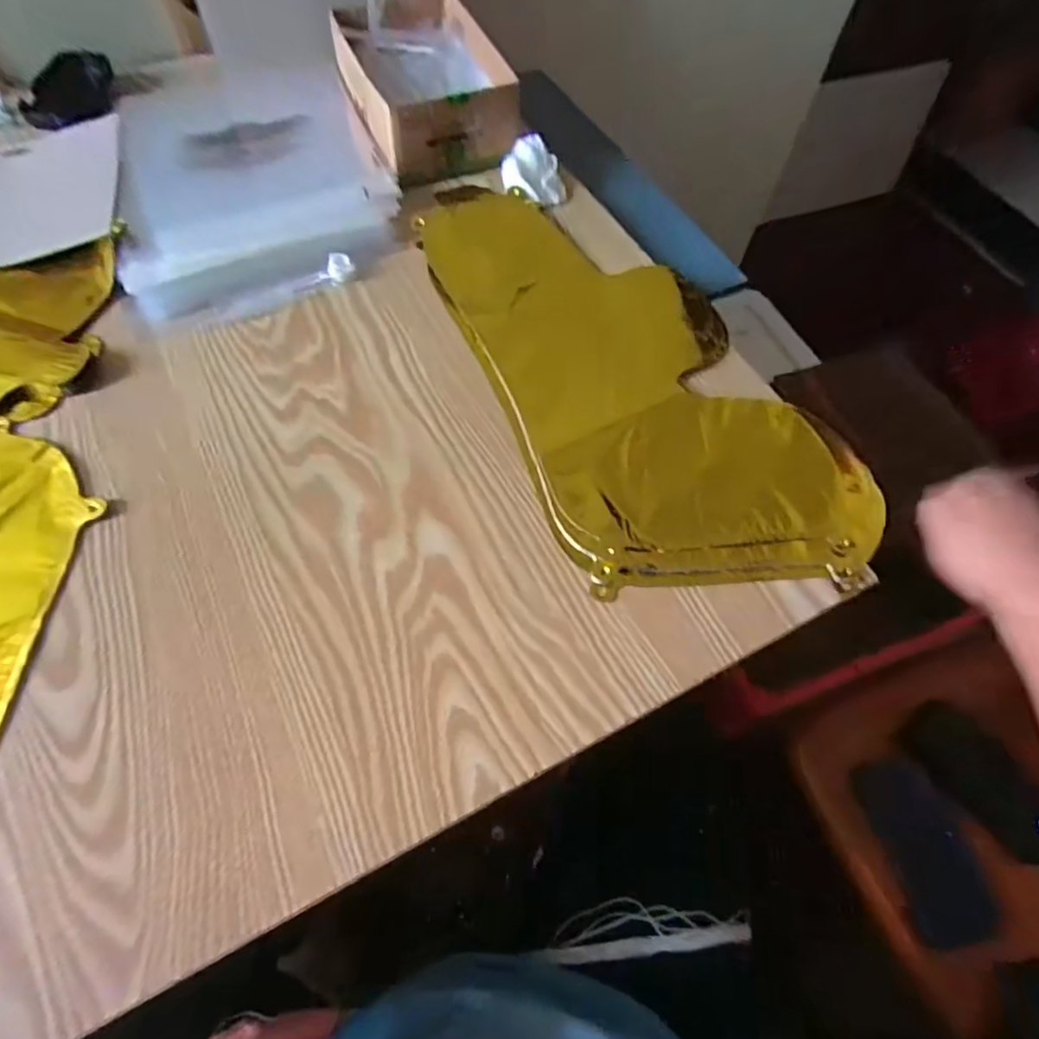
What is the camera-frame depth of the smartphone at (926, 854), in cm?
59.2
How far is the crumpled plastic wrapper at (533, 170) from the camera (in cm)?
56.3
